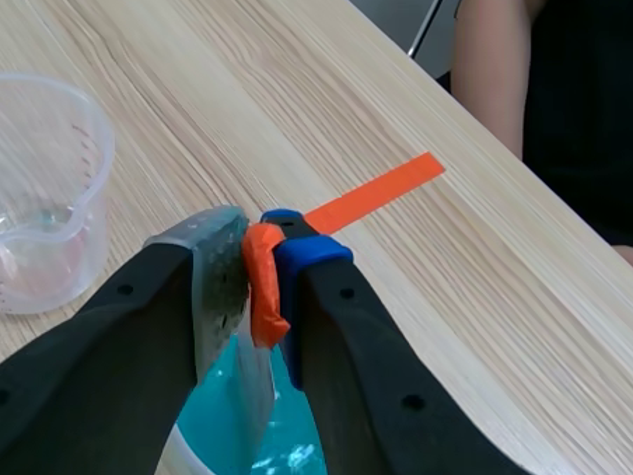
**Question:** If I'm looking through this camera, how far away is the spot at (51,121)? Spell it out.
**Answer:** twenty-six centimetres

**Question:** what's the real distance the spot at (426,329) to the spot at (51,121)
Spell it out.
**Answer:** twenty-three centimetres

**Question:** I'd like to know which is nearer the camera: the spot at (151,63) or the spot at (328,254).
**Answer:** the spot at (328,254)

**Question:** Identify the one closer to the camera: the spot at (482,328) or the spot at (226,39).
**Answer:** the spot at (482,328)

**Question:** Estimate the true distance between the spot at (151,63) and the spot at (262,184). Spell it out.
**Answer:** thirteen centimetres

